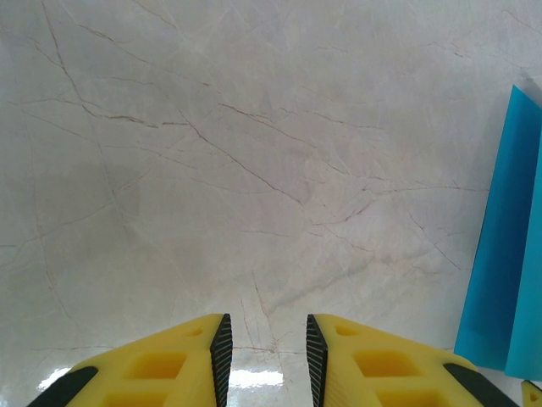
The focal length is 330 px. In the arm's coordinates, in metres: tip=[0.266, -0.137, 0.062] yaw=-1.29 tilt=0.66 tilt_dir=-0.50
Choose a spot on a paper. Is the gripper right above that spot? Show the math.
Paper: at (508, 254)
Where the gripper would land: (211, 292)
Offset right in the image ≈ 0.209 m
Offset up in the image ≈ -0.002 m
Image right, in the arm's axes = (cos(yaw), sin(yaw)) = (cos(-1.29), sin(-1.29)) = (0.277, -0.961)
Image up, in the arm's axes = (-sin(yaw), cos(yaw)) = (0.961, 0.277)
Move = offset right × image right + offset up × image up = 0.209 × (0.277, -0.961) + (-0.002) × (0.961, 0.277) = (0.056, -0.201) m
Target = tip + move = (0.266, -0.137) + (0.056, -0.201) = (0.322, -0.338) m
Distance to move = √(0.056² + (-0.201)²) = 0.209 m
Lined up (within 0.02 m)? 0.209 ≥ 0.02, so no
